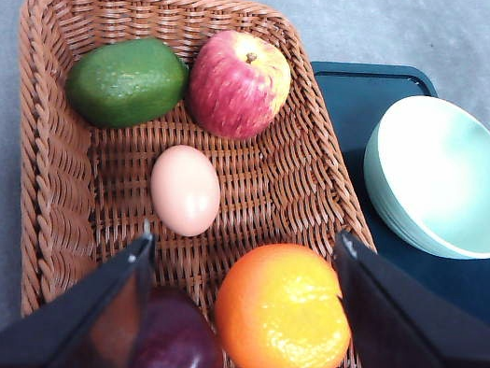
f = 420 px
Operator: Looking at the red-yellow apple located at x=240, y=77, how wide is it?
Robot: 2.6 inches.
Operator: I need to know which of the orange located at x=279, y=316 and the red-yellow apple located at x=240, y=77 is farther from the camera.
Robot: The red-yellow apple.
